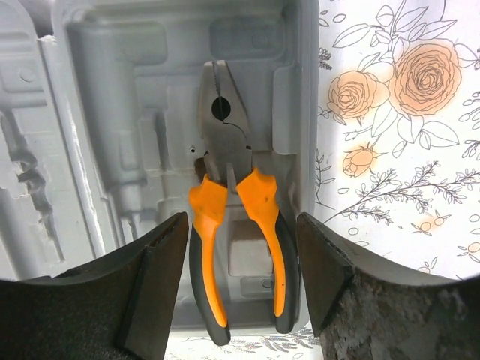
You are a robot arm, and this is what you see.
Q1. How far left or right of the fingertips is the orange-handled pliers? A rough figure will do.
A1. left: 9 mm

Q2. camera to the orange-handled pliers distance pls
A rough figure will do.
A2. 138 mm

